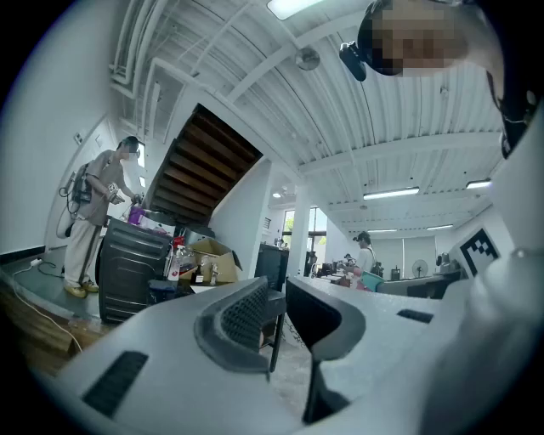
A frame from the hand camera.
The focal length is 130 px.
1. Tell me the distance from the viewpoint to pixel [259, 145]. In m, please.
1.75
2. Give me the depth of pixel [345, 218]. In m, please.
4.33
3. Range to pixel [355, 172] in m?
1.91
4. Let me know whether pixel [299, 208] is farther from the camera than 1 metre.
yes
